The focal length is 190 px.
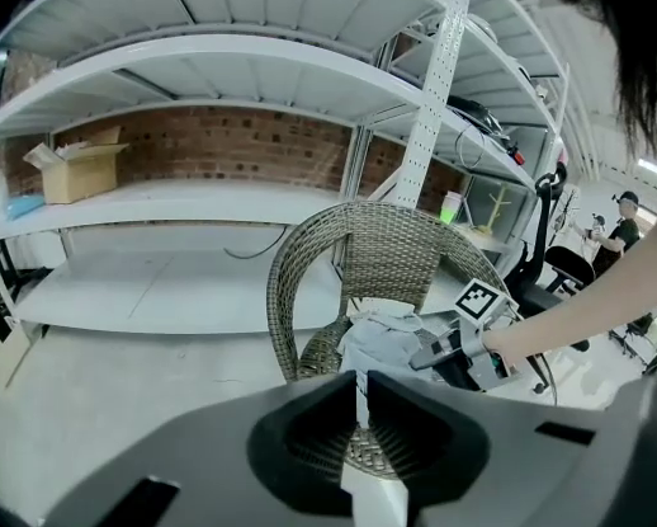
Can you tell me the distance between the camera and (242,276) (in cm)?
94.6

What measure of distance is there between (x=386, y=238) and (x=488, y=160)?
2.543ft

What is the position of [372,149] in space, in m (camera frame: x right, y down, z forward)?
(0.252, -0.716, 1.085)

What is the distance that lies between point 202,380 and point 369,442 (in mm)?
696

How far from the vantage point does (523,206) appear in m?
0.89

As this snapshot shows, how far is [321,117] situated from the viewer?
0.89 meters

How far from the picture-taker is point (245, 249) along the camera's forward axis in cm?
116.5

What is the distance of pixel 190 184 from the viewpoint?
0.76 m

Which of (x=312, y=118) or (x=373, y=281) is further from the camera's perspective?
(x=312, y=118)

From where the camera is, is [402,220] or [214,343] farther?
[214,343]

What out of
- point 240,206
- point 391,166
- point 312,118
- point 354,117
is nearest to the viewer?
point 240,206

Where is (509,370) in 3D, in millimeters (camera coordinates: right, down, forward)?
(234, 139, 162)

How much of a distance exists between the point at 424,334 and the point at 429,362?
260 millimetres

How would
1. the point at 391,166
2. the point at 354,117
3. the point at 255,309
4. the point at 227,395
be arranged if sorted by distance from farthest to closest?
the point at 391,166 → the point at 354,117 → the point at 255,309 → the point at 227,395

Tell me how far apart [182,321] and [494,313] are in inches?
36.09

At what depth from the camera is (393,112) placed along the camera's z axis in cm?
60.4

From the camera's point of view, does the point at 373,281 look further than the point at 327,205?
No

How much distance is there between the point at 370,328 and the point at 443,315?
1.05 meters

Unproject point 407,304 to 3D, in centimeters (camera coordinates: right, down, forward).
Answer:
(23.9, 12.3, 53.8)

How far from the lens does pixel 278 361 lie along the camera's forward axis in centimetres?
26.5

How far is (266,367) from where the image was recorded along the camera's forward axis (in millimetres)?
712

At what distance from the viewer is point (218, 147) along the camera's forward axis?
911 millimetres

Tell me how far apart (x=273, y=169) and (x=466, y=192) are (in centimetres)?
144.1
